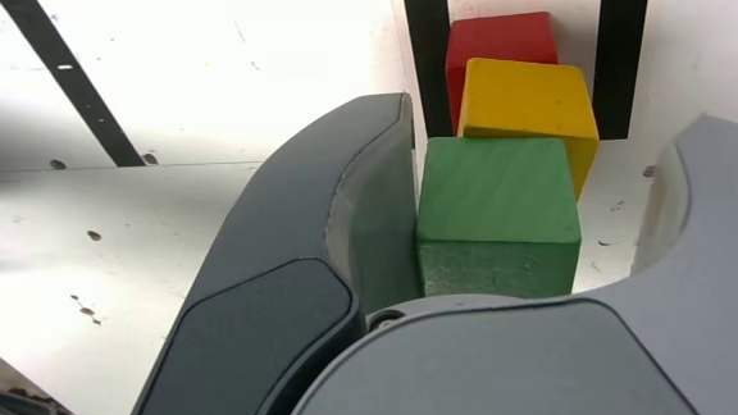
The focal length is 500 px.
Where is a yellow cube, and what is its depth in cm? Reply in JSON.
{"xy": [529, 101], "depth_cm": 15.6}
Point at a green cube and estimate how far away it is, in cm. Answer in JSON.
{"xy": [497, 208], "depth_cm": 12.4}
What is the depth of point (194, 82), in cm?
24.9
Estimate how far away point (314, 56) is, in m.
0.231
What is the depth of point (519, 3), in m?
0.203
